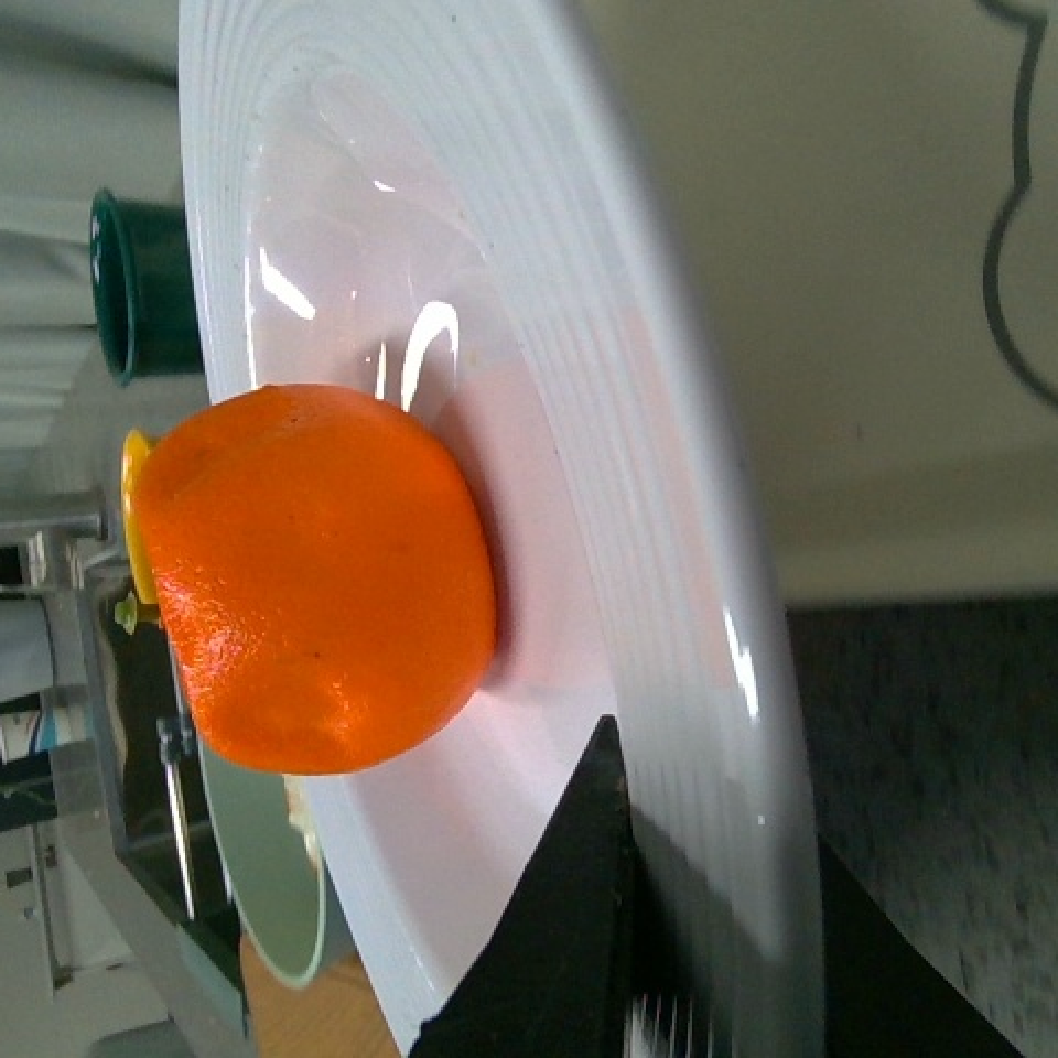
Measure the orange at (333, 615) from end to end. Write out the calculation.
Actual size ≈ 7.2 cm
Edges: (273, 387), (372, 762)
Apparent size = √((372 − 273)² + (762 − 387)²) = 388 px
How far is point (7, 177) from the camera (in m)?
0.487
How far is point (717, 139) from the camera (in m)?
0.160
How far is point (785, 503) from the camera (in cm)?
16.2
